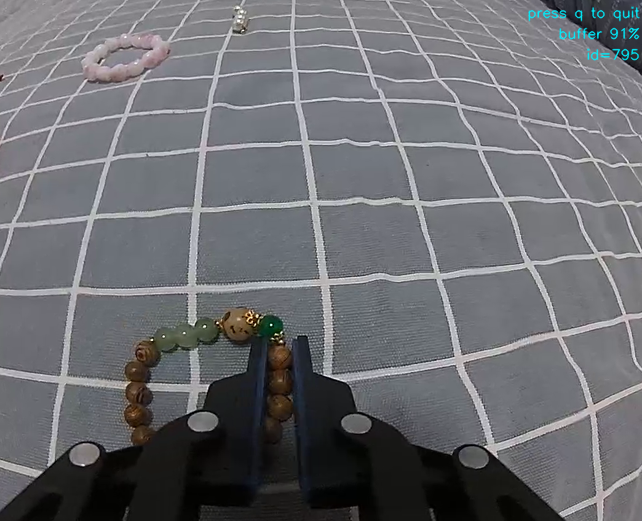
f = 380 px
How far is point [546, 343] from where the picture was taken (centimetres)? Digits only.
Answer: 13.3
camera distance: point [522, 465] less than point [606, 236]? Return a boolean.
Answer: true
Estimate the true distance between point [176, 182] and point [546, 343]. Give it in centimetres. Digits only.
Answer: 17.5
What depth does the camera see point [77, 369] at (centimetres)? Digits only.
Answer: 11.1
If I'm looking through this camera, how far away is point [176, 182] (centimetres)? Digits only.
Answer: 16.0
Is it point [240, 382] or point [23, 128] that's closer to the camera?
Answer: point [240, 382]
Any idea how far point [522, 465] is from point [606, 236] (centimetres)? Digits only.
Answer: 13.9
